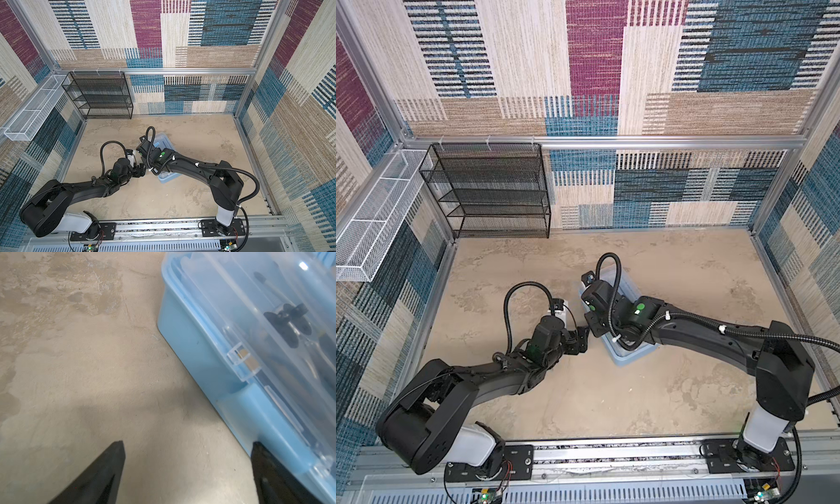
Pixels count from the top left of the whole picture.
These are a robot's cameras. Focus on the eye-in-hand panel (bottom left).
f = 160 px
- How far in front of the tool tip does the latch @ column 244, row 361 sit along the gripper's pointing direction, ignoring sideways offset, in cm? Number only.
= 3.1
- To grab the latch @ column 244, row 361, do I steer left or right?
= right
